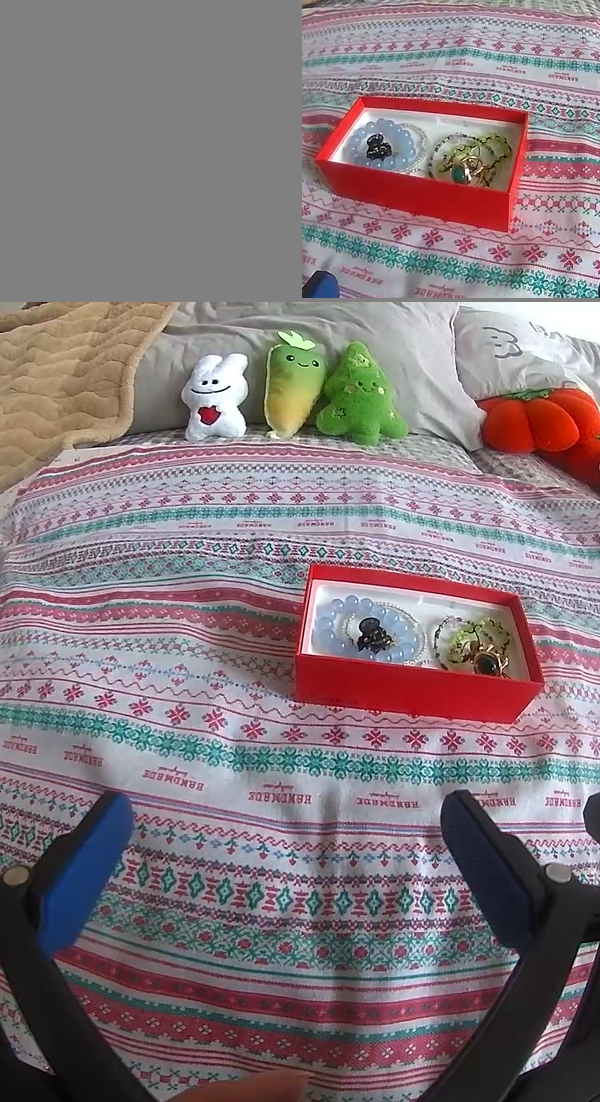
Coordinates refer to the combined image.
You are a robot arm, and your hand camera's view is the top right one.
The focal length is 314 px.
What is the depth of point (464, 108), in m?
0.284
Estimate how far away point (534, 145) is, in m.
0.311
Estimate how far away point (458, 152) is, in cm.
27.2
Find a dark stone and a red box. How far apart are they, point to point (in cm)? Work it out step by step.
Dark stone: at (458, 172), depth ≈ 23.8 cm
Red box: at (418, 197), depth ≈ 25.5 cm
Gap across the image ≈ 3.9 cm
Depth gap = 25.5 - 23.8 = 1.7 cm
Distance = √(gap across the image² + depth gap²) = √(3.9² + 1.7²) = 4.3 cm
